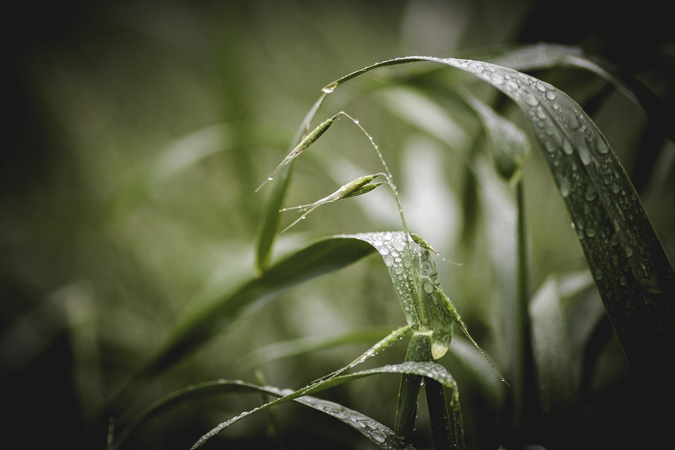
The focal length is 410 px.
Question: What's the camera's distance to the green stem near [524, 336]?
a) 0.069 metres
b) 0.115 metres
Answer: b)

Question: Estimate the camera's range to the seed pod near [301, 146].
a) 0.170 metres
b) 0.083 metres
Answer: b)

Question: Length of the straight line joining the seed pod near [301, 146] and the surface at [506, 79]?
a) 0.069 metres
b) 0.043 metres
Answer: b)

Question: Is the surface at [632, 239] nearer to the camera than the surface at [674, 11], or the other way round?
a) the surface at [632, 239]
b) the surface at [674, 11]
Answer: a)

